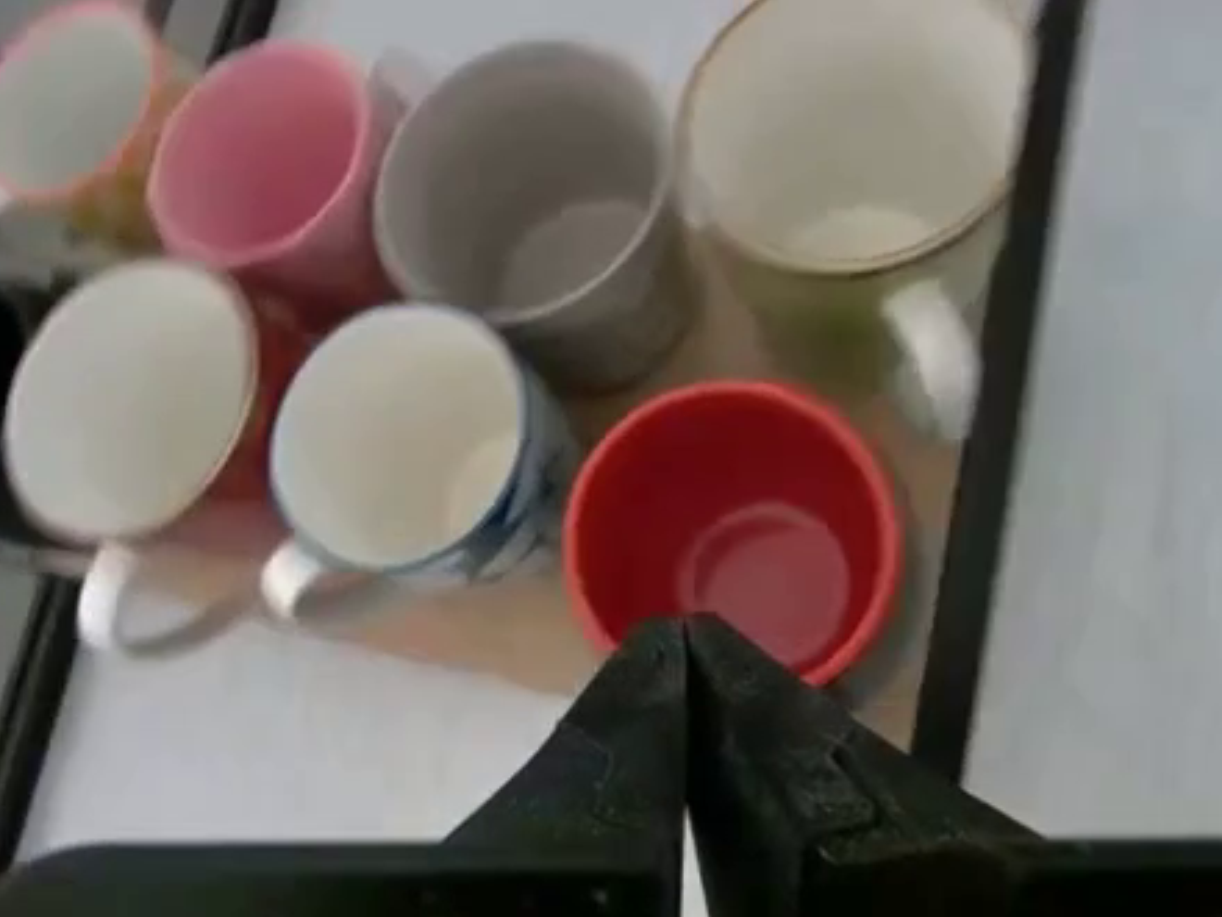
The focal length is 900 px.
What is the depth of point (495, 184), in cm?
34.7
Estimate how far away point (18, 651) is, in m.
0.468
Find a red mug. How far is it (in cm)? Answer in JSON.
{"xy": [731, 540], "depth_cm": 29.1}
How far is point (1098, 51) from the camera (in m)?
0.397
